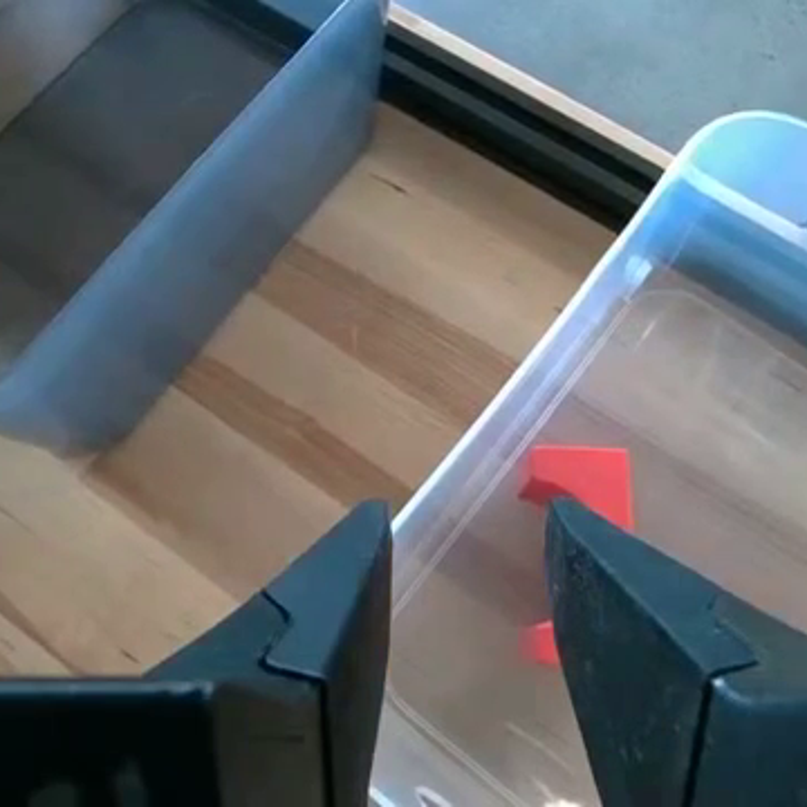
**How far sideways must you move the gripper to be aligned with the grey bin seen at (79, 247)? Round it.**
13 cm to the left

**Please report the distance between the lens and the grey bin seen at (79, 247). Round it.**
27 cm

